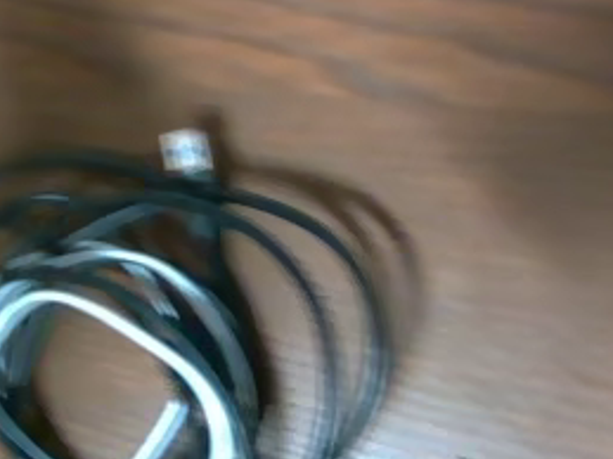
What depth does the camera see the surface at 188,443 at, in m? About 0.255 metres.
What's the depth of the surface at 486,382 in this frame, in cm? 23.5 centimetres.
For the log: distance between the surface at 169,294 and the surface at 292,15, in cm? Looks like 10.2 centimetres.
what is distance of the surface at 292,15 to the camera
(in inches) About 10.4 inches.
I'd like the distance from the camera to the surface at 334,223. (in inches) I'd say 9.9 inches.
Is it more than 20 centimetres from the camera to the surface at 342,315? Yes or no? yes
